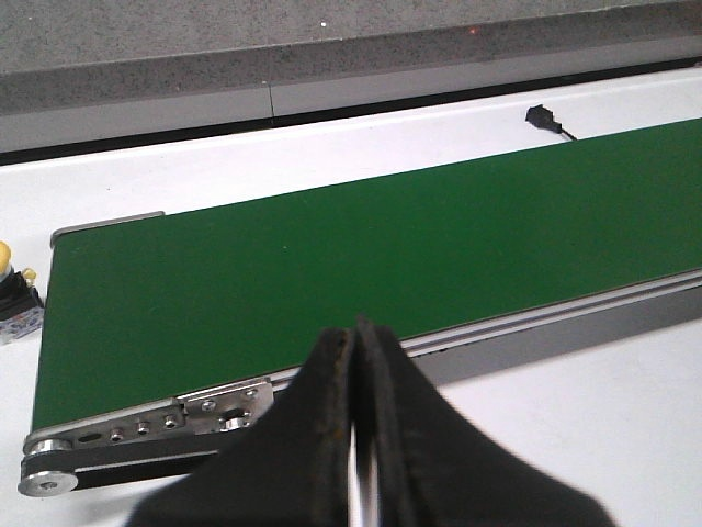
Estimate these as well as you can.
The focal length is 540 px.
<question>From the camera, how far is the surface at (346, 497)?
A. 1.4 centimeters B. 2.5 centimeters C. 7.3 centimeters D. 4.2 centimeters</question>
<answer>C</answer>
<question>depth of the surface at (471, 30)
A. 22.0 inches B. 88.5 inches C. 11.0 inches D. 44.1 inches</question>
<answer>A</answer>
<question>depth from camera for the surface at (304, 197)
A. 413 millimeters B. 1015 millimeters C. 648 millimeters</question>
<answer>A</answer>
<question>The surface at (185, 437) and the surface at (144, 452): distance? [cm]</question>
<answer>2.2 centimeters</answer>
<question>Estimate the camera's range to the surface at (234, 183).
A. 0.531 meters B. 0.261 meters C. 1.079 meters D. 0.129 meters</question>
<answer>A</answer>
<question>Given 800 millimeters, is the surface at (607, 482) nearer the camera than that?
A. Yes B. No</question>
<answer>A</answer>
